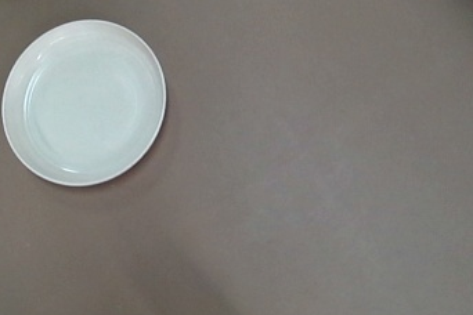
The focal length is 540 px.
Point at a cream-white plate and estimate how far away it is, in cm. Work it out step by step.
Pixel: (85, 90)
Endpoints: (83, 21), (83, 185)
Size in the image = 185 - 21 = 164 px
Real size: about 19.7 cm
Distance from the camera = focal length * real size / size in the image = 540 * 19.7 / 164 = 64.9 cm
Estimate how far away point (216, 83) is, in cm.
62.5
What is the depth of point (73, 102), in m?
0.641
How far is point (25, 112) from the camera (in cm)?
64.4
